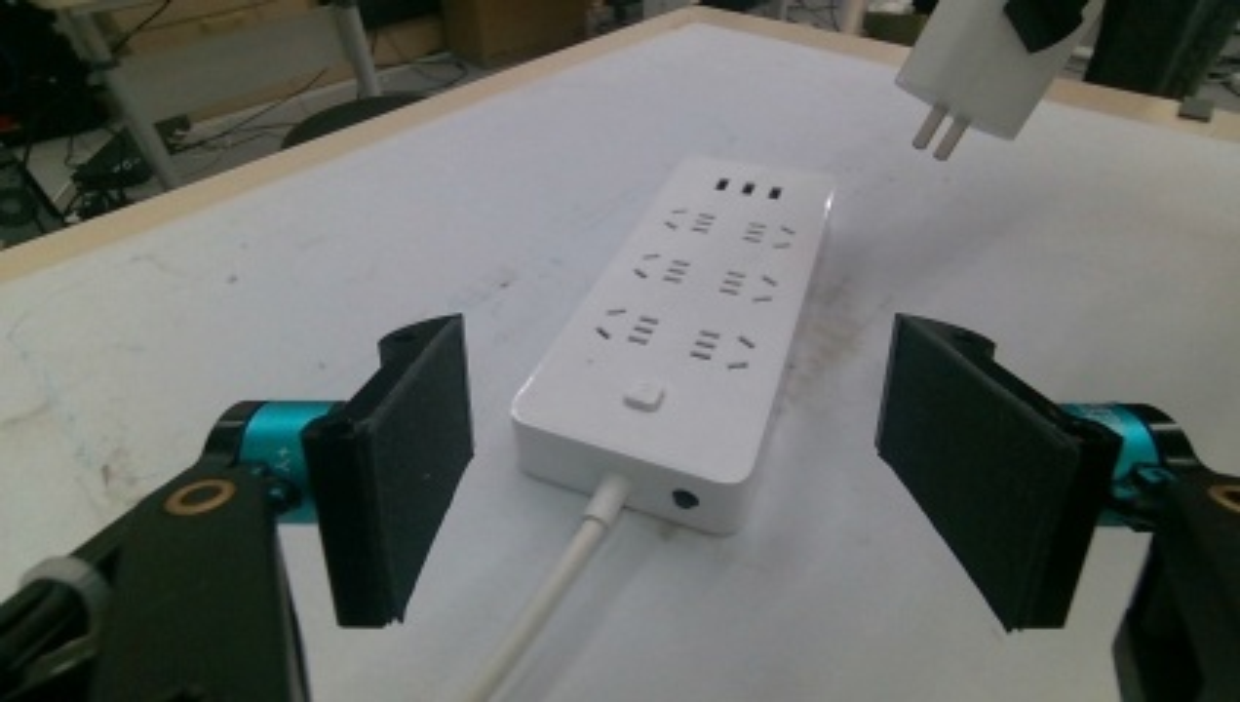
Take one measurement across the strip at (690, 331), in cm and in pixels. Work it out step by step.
True span ≈ 8.6 cm
Edges: (585, 298), (786, 361)
Span in pixels = sqrt((786 - 585)^2 + (361 - 298)^2) = 211 px
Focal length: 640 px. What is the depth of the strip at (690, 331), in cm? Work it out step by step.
Depth = focal length * true span / span in pixels = 640 * 8.6 / 211 = 26.1 cm
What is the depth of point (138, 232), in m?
0.380
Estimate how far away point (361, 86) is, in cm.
179.5
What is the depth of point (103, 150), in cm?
186.9
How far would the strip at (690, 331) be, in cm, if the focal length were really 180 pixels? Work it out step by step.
Depth = focal length * true span / span in pixels = 180 * 8.6 / 211 = 7.3 cm
